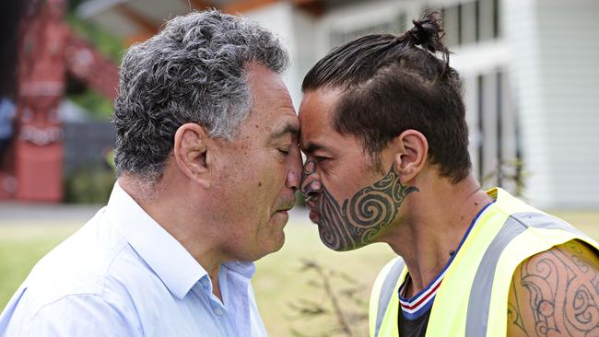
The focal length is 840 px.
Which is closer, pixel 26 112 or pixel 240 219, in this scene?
pixel 240 219

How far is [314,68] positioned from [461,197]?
0.66m

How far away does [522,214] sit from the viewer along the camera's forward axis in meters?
2.55

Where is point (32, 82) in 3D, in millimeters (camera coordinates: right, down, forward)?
(-7985, -2579, 25219)

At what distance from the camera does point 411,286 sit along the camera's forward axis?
293cm

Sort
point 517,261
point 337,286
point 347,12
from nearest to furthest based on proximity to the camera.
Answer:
point 517,261
point 337,286
point 347,12

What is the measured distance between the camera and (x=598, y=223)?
10945mm

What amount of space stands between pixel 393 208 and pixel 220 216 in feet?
1.95

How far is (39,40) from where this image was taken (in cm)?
2536

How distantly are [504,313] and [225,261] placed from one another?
3.09 feet

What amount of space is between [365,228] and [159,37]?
0.94 metres

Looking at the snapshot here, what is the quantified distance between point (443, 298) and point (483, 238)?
0.72 ft

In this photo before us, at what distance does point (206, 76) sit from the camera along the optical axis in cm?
252

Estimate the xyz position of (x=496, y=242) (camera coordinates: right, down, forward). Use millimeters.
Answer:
(580, 219, 2484)

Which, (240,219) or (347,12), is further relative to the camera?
(347,12)

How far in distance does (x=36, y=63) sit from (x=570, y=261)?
976 inches

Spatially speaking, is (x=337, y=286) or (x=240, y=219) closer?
(x=240, y=219)

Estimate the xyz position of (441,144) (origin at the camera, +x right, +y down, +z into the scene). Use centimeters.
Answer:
(46, -8, 274)

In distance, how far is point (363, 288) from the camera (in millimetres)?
5301

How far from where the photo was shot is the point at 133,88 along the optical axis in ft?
8.34

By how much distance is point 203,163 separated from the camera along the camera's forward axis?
8.44ft

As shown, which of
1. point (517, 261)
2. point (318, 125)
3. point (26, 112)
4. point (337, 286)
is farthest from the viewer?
point (26, 112)

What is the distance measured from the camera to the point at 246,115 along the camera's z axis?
262cm
